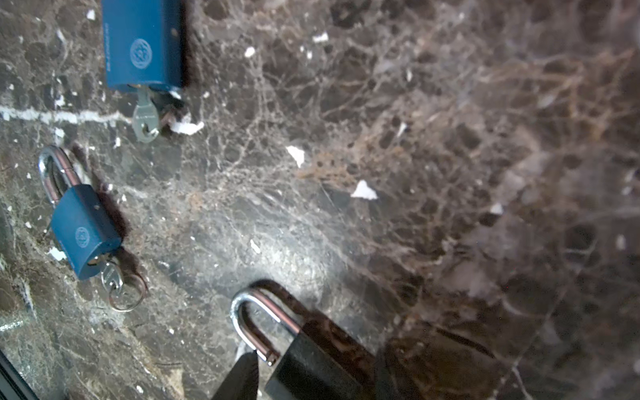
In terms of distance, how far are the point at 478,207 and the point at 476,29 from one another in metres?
0.046

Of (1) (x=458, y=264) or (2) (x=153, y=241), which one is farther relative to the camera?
(2) (x=153, y=241)

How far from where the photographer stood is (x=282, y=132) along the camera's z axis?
102 mm

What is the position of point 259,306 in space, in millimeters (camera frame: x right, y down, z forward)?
(-26, 43, 112)

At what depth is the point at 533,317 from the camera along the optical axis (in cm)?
7.7

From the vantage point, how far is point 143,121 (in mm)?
118

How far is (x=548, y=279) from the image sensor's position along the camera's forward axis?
2.95 inches

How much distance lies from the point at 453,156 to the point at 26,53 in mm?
241

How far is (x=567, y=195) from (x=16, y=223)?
0.310m

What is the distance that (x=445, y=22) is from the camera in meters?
0.079

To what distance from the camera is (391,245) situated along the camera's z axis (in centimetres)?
9.0

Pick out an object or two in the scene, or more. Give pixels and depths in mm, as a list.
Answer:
- black padlock (311, 383): 93 mm
- key (112, 275): 137 mm

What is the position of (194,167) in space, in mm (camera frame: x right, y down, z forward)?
(-56, -13, 120)

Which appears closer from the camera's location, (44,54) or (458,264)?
(458,264)

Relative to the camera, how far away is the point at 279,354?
0.366ft

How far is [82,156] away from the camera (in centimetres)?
15.1

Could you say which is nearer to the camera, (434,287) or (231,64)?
(434,287)
